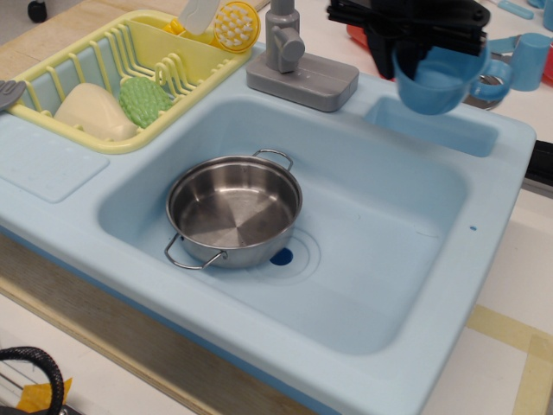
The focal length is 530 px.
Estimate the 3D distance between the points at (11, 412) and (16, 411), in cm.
0.2
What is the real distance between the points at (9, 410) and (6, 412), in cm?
0.2
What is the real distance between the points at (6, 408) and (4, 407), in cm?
0.1
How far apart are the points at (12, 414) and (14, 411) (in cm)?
0.2
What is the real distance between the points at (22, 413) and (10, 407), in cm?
0.7
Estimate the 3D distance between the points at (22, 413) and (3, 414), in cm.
1.0
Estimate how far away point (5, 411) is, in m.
0.258
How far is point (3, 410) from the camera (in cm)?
25.9
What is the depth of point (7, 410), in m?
0.259
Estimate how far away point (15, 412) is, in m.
0.258
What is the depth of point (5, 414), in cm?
25.7
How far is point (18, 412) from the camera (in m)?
0.258
